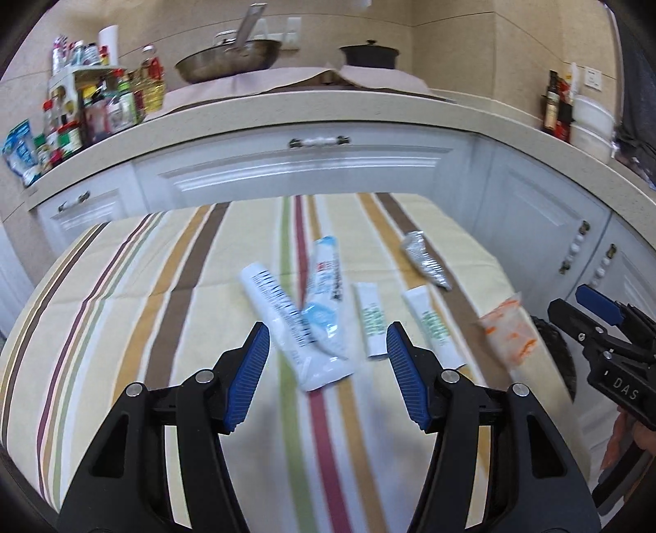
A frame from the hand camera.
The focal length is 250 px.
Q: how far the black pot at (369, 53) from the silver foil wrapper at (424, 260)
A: 67.8 centimetres
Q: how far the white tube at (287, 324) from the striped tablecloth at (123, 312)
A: 20.8 centimetres
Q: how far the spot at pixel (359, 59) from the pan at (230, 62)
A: 37.3 centimetres
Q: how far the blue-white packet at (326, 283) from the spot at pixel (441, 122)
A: 48.6 centimetres
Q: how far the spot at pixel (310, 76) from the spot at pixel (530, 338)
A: 54.5 centimetres
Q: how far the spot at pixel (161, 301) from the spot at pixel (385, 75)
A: 71.0 centimetres
